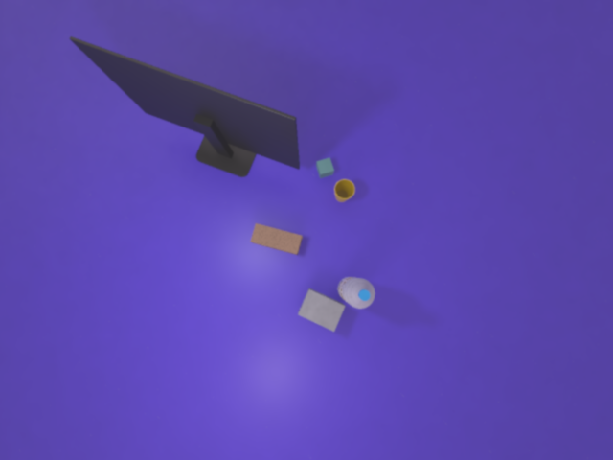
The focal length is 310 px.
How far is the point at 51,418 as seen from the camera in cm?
110.4

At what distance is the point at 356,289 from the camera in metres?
0.885

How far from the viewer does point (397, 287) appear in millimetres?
1158

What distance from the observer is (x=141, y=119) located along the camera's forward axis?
1.247m

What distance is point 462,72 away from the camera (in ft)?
4.159

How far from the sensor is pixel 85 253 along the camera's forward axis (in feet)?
3.868

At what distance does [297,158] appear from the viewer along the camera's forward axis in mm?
1011

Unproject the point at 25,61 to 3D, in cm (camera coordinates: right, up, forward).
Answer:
(-115.4, 69.0, 128.2)

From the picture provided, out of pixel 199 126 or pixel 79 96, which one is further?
pixel 79 96

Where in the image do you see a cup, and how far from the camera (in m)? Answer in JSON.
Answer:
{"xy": [344, 190], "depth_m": 1.201}

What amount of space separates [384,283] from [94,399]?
1.122m

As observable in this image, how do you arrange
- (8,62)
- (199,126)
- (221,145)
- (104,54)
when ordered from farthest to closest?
(8,62), (221,145), (199,126), (104,54)

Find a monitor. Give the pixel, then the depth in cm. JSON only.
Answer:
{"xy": [208, 111], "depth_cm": 90.4}

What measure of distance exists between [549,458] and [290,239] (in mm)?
1174

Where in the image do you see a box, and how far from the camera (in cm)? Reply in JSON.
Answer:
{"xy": [276, 239], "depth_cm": 111.2}

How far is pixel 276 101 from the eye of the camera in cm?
125.5

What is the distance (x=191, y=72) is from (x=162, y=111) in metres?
0.323

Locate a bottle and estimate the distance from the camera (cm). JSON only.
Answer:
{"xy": [356, 291], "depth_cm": 88.1}

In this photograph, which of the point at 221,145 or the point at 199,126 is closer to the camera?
the point at 199,126

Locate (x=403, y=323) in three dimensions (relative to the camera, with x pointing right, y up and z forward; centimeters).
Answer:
(35.5, -34.1, 114.1)

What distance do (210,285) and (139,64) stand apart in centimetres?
72.9
